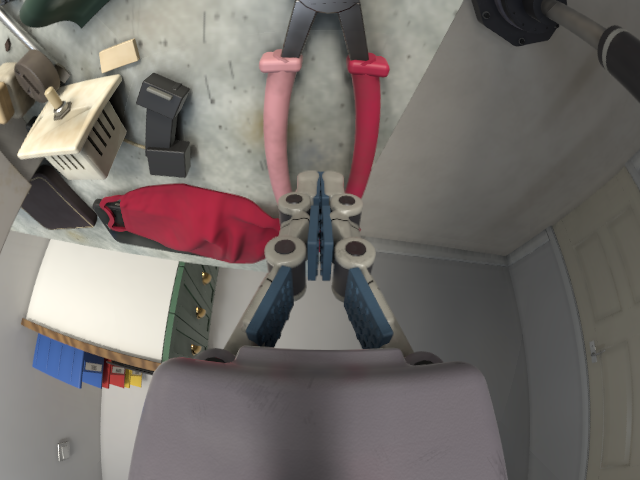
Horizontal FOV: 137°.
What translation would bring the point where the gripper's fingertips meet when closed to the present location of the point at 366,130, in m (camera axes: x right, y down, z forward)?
(0.023, -0.035, -0.016)

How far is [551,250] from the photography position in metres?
1.506

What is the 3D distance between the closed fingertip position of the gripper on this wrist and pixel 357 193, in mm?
38

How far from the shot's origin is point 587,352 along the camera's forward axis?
1024 millimetres

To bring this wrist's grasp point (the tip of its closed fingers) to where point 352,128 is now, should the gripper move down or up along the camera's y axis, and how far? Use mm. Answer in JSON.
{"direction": "up", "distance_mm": 42}

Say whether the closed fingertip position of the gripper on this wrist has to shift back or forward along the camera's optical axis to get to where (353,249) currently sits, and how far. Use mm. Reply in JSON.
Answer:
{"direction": "back", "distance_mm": 44}

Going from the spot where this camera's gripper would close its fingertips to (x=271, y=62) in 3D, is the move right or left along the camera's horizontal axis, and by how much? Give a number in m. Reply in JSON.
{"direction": "left", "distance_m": 0.020}

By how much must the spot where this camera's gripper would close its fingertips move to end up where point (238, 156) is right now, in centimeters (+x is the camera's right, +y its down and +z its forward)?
(-5.0, -3.3, 1.6)

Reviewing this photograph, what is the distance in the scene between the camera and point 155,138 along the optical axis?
0.392ft

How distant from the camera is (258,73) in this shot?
10.6 cm

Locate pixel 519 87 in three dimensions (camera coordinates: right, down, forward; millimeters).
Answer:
(763, -583, 704)

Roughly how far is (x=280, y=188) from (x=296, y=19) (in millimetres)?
102

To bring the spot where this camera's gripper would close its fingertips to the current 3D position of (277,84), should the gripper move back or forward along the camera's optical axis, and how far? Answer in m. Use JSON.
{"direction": "back", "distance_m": 0.038}

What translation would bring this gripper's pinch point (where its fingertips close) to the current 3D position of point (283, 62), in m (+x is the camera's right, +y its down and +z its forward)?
(-0.015, -0.053, -0.047)

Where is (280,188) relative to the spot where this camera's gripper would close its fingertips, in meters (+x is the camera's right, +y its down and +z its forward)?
(-0.025, -0.013, 0.024)

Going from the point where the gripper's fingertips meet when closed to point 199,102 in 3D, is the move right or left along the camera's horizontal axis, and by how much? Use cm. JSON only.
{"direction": "left", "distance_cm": 6.3}

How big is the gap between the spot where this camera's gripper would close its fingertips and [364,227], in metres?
1.506

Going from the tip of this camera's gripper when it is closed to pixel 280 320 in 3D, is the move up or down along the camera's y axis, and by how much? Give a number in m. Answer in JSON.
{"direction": "down", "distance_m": 0.046}
